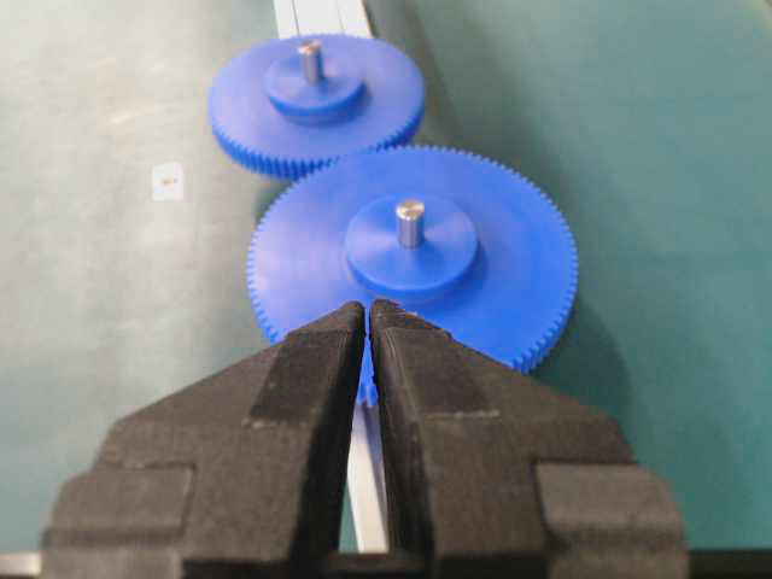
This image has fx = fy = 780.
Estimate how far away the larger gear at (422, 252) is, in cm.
35.5
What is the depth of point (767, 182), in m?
0.448
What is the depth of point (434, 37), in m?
0.554
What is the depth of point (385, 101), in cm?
42.6
